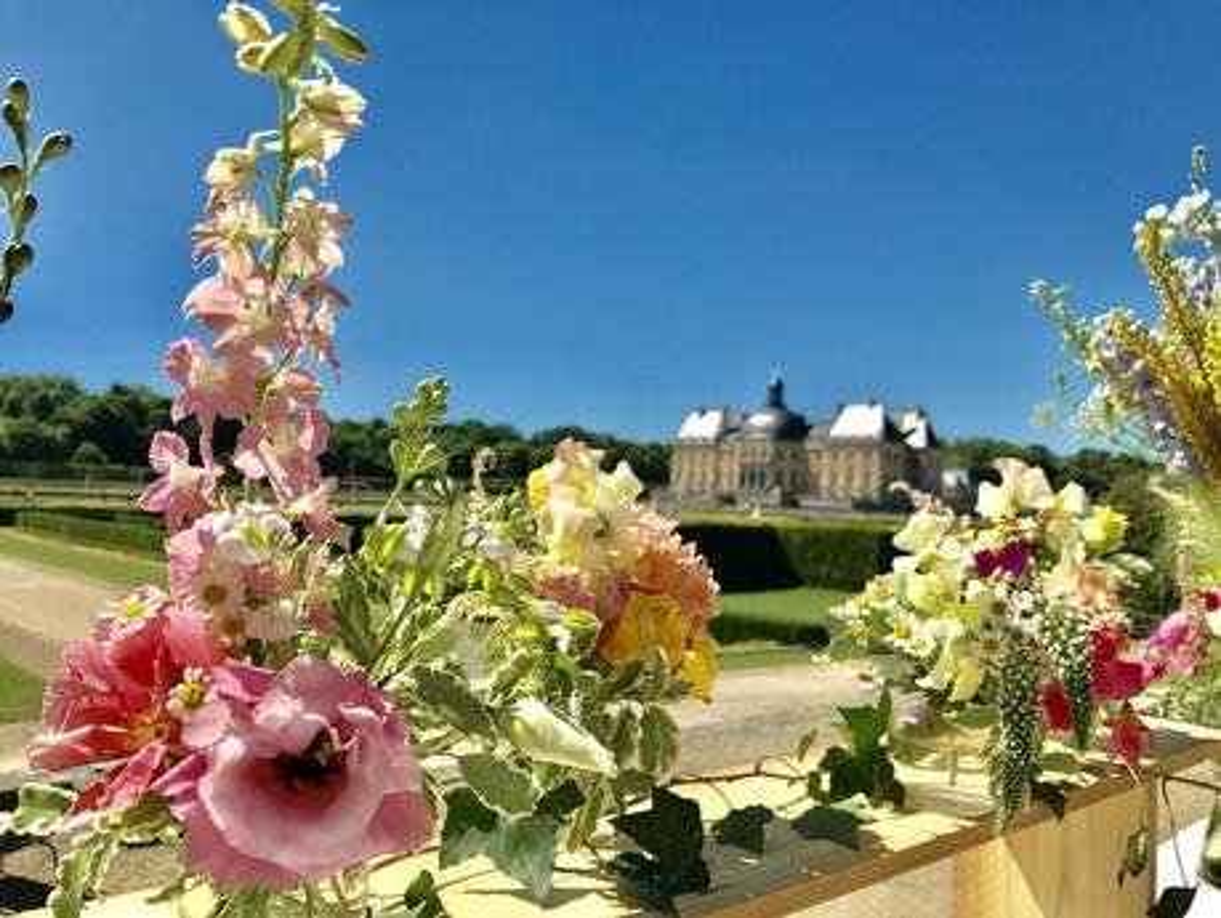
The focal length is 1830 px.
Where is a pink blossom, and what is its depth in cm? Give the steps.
Location: (301, 783)
Edges: (187, 834), (408, 738)
Span in pixels = sqrt((408 - 187)^2 + (834 - 738)^2) = 241 px
Actual span: about 8.3 cm
Depth = focal length * actual span / span in pixels = 1830 * 8.3 / 241 = 63.0 cm
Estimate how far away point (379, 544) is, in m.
0.647
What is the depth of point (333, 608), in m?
0.642
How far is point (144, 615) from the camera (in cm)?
63.9
